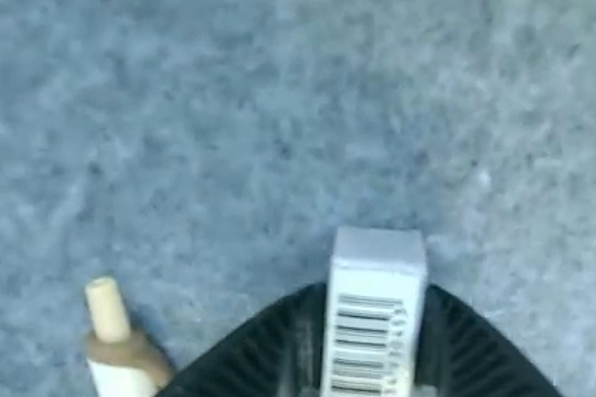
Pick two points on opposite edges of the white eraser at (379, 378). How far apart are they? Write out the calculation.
True size ≈ 1.6 cm
Opposite edges: (321, 373), (412, 381)
Apparent size = √((412 - 321)² + (381 - 373)²) = 91 px
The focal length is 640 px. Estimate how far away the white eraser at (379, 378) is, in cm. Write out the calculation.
Distance = focal length × true size / apparent size = 640 × 1.6 / 91 = 11.3 cm
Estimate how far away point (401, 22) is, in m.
0.107
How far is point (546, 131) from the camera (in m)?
0.112
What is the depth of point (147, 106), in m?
0.113
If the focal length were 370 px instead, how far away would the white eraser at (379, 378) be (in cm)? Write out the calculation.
Distance = focal length × true size / apparent size = 370 × 1.6 / 91 = 6.5 cm
